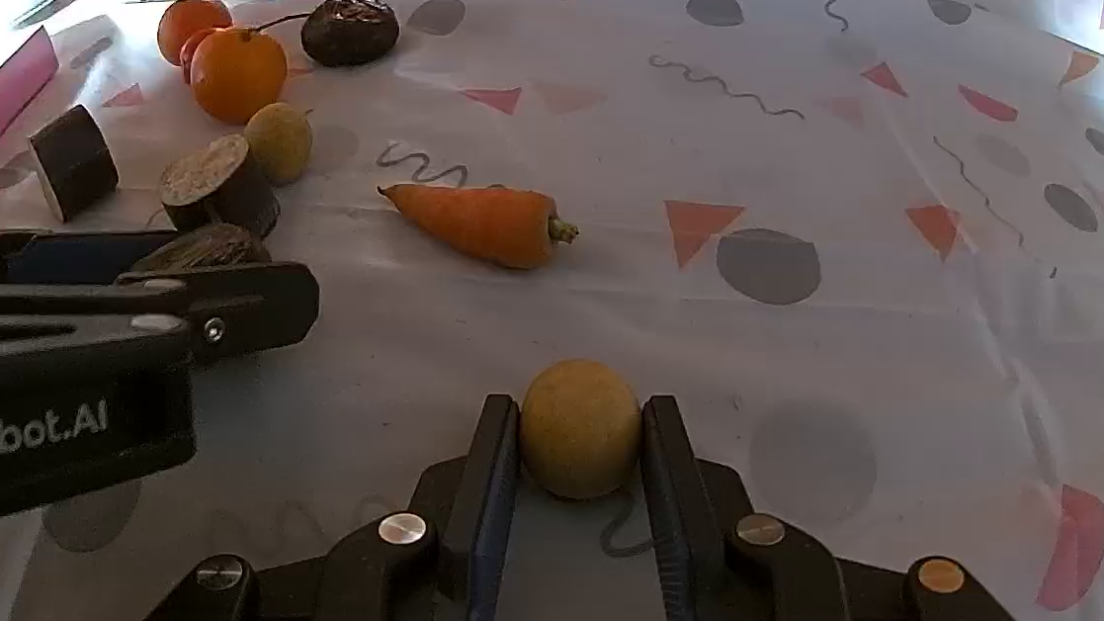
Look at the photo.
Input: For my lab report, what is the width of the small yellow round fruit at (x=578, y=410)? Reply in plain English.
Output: Something like 2.2 cm.
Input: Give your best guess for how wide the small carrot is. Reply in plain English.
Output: 1.8 cm or so.
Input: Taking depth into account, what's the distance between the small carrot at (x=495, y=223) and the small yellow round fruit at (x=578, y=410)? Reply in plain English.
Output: Estimated: 6.2 cm.
